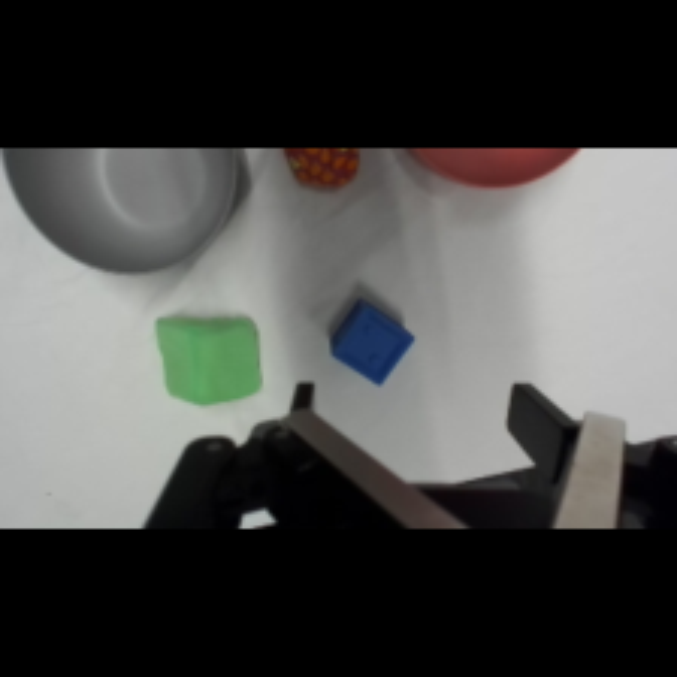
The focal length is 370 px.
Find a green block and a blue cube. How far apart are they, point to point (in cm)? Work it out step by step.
Green block: pixel (207, 361), depth ≈ 33.4 cm
Blue cube: pixel (367, 343), depth ≈ 33.2 cm
Gap in the image plane ≈ 14.7 cm
Depth gap = 33.4 − 33.2 = 0.2 cm
Straight-line distance = √(gap in the image plane² + depth gap²) = √(14.7² + 0.2²) = 14.7 cm
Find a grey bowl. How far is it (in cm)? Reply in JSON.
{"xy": [119, 210], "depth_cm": 33.9}
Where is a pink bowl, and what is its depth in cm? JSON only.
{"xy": [485, 167], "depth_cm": 32.6}
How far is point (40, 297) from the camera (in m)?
0.359
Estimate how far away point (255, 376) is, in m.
0.366
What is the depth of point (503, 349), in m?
0.387
